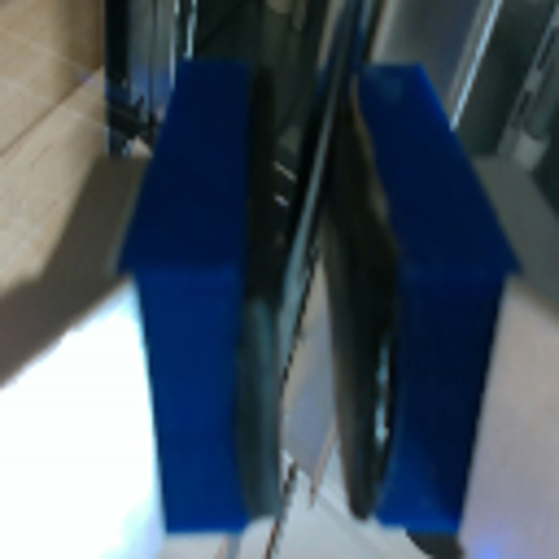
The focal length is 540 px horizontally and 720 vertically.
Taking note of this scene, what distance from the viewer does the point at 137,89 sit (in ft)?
0.708

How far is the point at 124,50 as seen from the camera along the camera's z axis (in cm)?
20.6

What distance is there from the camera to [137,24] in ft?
0.659

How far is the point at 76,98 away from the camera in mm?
210

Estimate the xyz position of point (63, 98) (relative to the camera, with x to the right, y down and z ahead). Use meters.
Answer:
(-0.081, -0.050, 0.202)

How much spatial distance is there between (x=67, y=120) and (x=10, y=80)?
3.5 cm

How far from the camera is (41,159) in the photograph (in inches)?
7.98

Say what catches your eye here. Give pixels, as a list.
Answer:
- thin handle rail (303, 233)

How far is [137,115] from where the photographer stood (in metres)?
0.221

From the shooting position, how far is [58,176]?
0.216 meters

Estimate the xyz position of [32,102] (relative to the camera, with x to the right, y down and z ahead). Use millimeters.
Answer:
(-85, -45, 187)

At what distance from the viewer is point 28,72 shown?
0.181m
